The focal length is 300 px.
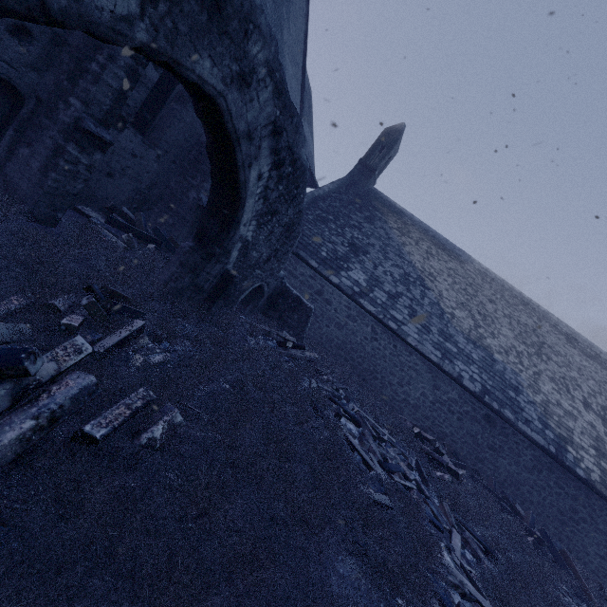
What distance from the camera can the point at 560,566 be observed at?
9000mm

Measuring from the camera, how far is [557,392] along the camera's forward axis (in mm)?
13352

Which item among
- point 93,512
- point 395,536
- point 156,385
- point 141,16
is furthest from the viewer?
point 395,536

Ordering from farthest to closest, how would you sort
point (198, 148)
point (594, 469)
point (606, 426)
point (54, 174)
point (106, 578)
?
point (606, 426), point (594, 469), point (198, 148), point (54, 174), point (106, 578)

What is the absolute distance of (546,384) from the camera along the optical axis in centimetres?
1341

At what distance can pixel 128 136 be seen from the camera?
798 cm

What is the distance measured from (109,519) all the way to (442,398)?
40.5 ft

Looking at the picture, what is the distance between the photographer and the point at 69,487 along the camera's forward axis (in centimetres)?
229

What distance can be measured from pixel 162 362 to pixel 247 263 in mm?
3639

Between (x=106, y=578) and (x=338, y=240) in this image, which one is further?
(x=338, y=240)

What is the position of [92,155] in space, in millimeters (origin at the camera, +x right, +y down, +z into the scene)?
(-4213, -2963, 6059)

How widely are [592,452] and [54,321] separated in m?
17.5

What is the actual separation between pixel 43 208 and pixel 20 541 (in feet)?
20.7

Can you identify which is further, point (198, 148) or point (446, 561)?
point (198, 148)

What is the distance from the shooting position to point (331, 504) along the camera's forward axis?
434 cm

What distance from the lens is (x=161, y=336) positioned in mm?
5266

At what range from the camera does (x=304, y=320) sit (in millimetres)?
10680

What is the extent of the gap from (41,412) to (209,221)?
4808 millimetres

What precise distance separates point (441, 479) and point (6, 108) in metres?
13.1

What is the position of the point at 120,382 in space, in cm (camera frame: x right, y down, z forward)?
(-197, 86, 328)

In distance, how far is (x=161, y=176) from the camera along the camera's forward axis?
970cm

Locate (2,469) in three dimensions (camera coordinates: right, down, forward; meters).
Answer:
(-2.07, 1.14, 2.08)

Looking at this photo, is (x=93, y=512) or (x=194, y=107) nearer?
(x=93, y=512)
